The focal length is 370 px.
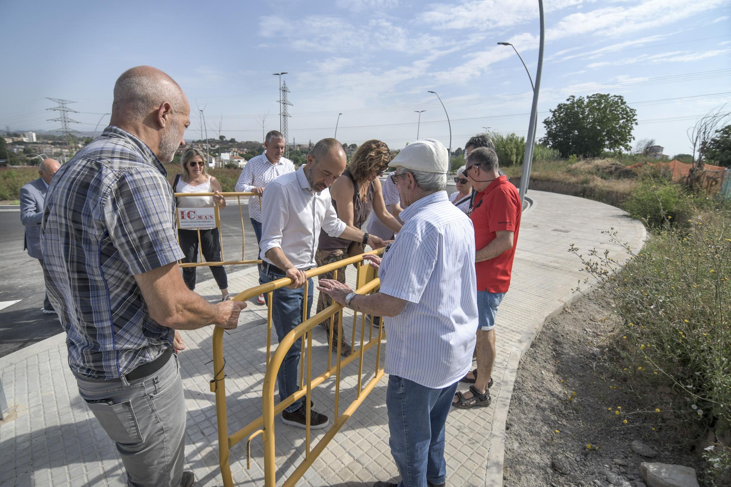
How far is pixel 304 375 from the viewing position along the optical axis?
3.10 meters

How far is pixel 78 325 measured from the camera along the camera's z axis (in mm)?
1420

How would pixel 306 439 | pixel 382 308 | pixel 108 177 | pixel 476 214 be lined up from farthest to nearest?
pixel 476 214
pixel 306 439
pixel 382 308
pixel 108 177

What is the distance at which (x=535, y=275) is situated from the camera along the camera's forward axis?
656cm

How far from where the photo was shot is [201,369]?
3.33 meters

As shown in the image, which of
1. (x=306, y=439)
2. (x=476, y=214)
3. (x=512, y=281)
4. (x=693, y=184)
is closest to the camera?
(x=306, y=439)

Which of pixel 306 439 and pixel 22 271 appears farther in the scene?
pixel 22 271

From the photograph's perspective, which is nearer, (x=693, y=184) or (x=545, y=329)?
(x=545, y=329)

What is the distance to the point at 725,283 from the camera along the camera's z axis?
3.08m

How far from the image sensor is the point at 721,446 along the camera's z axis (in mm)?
2254

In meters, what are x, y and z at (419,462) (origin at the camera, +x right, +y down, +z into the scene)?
(0.28, 1.15, 1.93)

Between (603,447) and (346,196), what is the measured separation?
2.79 metres

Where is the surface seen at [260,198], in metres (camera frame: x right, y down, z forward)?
(-1.42, -0.61, 4.96)

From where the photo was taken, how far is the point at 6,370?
126 inches

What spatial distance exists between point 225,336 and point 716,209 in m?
10.2

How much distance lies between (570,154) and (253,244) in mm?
48755

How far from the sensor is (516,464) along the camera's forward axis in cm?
253

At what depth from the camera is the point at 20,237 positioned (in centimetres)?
881

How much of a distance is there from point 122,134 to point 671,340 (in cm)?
402

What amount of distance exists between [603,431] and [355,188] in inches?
110

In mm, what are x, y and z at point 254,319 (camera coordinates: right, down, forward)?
(-1313, 893, 4340)

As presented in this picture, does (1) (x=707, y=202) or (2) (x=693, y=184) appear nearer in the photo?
(1) (x=707, y=202)

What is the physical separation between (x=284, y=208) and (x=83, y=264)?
4.42 ft
